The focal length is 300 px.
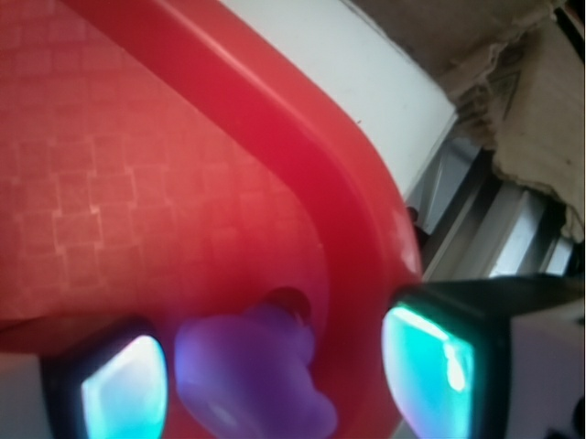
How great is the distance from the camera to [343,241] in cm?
7.4

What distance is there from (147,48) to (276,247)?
5.7cm

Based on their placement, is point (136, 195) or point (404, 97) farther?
point (404, 97)

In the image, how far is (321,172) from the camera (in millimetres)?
70

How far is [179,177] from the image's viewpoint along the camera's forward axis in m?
0.07

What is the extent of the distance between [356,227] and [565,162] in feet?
0.22

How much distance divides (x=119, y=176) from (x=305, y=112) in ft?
0.15

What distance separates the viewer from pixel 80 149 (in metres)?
0.07

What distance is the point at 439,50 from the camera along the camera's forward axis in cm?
9.9

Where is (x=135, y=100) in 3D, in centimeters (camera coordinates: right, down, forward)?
(-3.4, -3.0, 7.1)

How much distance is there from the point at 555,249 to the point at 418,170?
0.154 ft

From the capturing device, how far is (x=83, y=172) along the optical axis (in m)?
0.07

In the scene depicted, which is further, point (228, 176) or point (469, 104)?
point (469, 104)

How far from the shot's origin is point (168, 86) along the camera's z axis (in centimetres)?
7.3

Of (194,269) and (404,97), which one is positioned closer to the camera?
(194,269)

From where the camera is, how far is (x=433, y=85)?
99 millimetres

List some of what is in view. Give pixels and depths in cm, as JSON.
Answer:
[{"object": "purple toy", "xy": [252, 379], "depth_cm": 5.1}]

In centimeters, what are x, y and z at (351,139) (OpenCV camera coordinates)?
(1.6, -1.9, 6.6)
